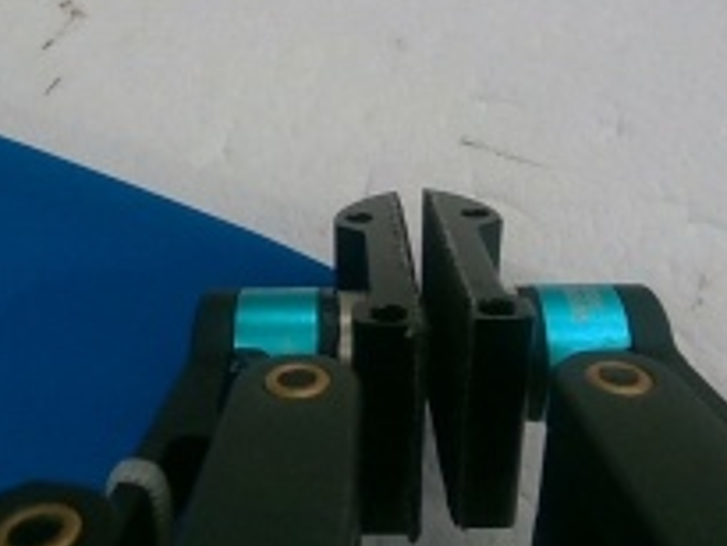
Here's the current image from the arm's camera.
Input: Estimate how far point (398, 533) lies from point (633, 278) in the physical scene.
[A] 80 mm [B] 54 mm
Output: [B] 54 mm
Input: Looking at this photo, what's the depth of point (260, 189)?
[A] 297 mm [B] 135 mm
Output: [B] 135 mm
Input: Of point (611, 345) and point (413, 8), is the latter farther from the camera?
[A] No [B] Yes
Output: [B] Yes
Input: I want to know how far point (260, 189) is from point (413, 8).
[A] 111 mm [B] 243 mm [C] 23 mm [D] 51 mm
Output: [D] 51 mm
Input: What's the depth to point (26, 423)?
[A] 110 mm [B] 373 mm [C] 248 mm [D] 165 mm
Output: [A] 110 mm
